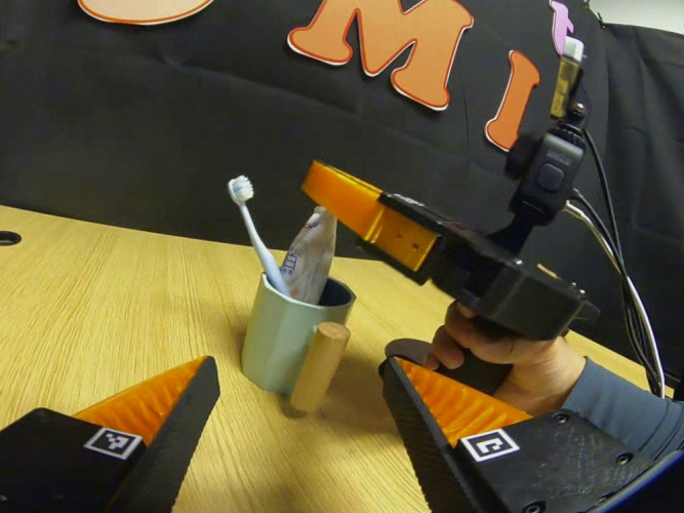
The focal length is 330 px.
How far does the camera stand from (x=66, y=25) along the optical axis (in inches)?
9.78

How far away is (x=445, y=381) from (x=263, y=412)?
0.166m

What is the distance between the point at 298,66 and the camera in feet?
1.543

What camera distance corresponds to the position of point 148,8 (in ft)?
1.002

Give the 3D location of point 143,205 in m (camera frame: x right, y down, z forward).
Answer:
(-0.344, -0.094, 0.488)

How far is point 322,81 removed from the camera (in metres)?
0.503

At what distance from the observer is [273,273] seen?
25.7 centimetres

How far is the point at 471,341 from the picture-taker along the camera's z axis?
0.175 metres

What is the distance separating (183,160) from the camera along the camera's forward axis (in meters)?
0.479

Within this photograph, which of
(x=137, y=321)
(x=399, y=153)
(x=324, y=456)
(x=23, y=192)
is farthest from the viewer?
(x=399, y=153)

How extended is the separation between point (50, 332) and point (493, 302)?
1.081ft

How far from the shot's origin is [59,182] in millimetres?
394

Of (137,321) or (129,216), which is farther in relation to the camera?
(129,216)

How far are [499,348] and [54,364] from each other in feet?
1.023

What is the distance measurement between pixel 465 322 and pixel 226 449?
181mm

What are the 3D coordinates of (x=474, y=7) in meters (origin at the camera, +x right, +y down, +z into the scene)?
(0.357, -0.652, 0.521)
